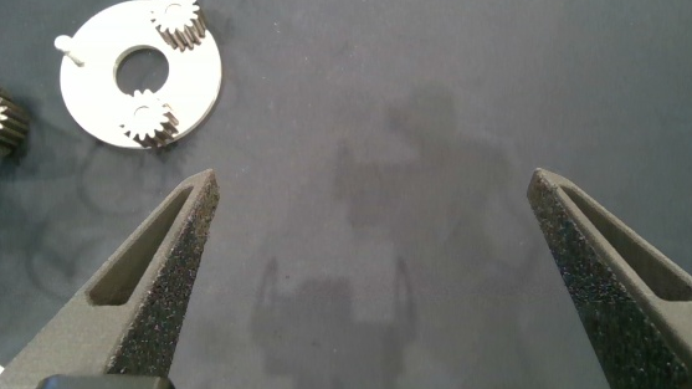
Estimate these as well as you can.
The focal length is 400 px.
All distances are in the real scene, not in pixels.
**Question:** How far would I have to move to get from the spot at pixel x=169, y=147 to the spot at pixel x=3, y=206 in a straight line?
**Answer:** Best guess: 0.146 m.

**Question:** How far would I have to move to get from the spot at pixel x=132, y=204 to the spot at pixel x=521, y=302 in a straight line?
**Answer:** Best guess: 0.336 m.

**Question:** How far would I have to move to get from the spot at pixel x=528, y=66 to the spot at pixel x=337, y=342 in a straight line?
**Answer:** Best guess: 0.299 m.

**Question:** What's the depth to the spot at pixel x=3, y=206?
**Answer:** Maybe 0.329 m.

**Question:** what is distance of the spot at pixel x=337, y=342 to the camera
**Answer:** I'd say 0.324 m.

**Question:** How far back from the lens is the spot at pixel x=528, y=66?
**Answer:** I'd say 0.376 m.

